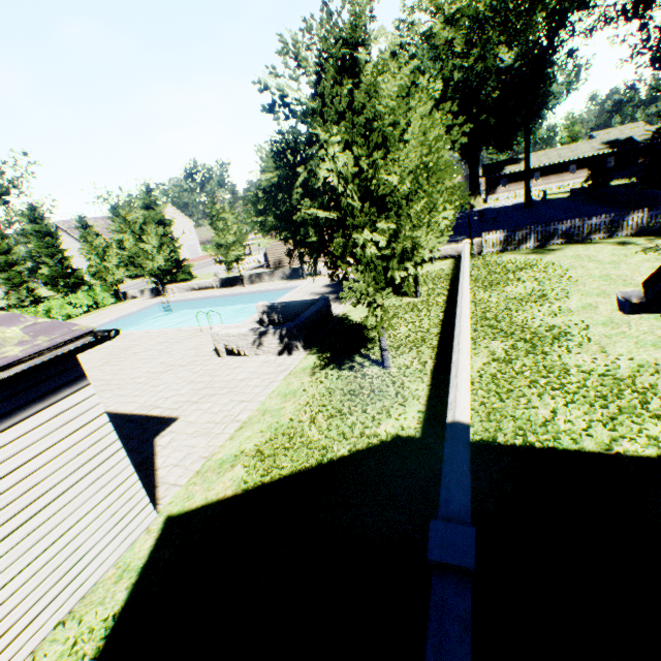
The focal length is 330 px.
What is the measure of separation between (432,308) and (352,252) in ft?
21.6

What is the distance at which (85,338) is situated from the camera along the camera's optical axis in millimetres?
4688

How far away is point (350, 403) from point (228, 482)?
3154 mm

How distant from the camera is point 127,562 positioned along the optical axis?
5.06 meters

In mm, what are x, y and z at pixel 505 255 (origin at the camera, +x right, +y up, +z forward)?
(10089, 4315, 19047)

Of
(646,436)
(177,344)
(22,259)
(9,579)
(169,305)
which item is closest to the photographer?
(9,579)

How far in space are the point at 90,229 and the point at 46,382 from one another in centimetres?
5536

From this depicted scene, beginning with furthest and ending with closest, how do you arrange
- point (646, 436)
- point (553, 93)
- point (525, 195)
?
point (553, 93) > point (525, 195) > point (646, 436)

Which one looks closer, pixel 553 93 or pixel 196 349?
pixel 196 349

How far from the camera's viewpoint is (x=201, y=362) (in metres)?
12.6

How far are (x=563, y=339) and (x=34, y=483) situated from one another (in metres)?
11.0

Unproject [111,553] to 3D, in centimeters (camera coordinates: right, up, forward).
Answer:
(-334, -339, 504)

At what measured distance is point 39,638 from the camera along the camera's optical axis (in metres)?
4.19

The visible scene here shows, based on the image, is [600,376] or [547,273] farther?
[547,273]

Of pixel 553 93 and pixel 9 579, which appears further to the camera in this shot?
pixel 553 93

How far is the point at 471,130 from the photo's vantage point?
42719 millimetres

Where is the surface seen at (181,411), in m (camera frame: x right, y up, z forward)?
(-4.16, -2.26, 9.22)

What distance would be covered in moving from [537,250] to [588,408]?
611 inches

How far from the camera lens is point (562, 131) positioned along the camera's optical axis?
6900cm

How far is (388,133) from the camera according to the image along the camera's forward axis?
648cm

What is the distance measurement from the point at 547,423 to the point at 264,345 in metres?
8.59

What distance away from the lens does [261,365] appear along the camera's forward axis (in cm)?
1116

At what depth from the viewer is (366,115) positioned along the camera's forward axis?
6473mm
